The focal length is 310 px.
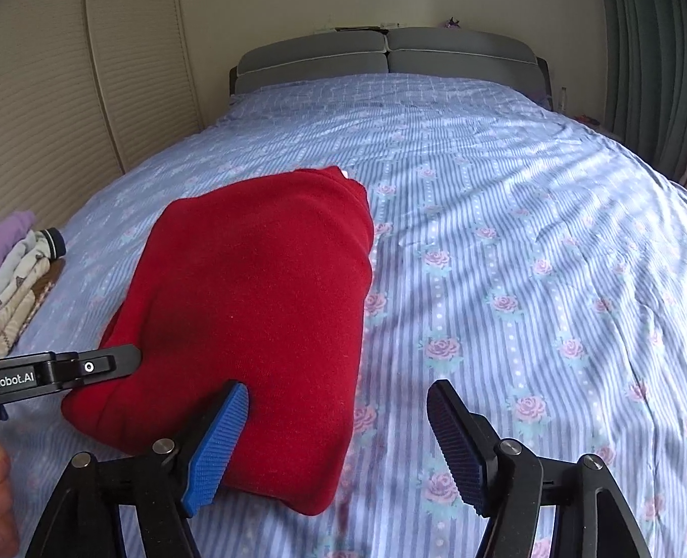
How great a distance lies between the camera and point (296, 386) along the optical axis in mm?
123

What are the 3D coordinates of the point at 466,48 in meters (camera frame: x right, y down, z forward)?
(0.675, -1.286, 1.273)

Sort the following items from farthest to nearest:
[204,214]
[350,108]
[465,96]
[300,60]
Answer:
[300,60] > [465,96] > [350,108] > [204,214]

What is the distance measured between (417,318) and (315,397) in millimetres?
113

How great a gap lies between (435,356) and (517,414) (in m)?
0.065

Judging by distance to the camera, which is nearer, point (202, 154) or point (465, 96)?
point (202, 154)

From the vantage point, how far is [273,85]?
1.441 meters

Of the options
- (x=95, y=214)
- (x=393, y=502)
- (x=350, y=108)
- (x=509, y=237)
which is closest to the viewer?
(x=393, y=502)

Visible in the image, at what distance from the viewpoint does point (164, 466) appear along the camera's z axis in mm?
59

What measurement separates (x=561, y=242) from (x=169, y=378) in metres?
0.344

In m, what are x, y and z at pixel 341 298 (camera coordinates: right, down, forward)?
(-0.001, 0.010, 0.157)

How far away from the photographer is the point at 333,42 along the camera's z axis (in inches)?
55.31

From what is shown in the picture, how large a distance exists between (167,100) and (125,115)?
1.367ft

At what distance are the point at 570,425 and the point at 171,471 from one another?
20.1 cm

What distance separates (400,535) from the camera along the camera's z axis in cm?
11.3

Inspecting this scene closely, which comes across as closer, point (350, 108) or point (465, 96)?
point (350, 108)

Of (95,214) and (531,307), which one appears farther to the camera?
(95,214)

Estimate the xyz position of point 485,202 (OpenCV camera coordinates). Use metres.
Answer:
(0.157, -0.087, 0.316)

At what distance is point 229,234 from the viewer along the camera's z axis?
176mm

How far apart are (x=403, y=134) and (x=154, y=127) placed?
1.725 metres

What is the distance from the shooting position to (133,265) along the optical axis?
31.1 cm

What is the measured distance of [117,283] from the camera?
292 mm

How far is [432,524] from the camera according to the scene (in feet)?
0.376
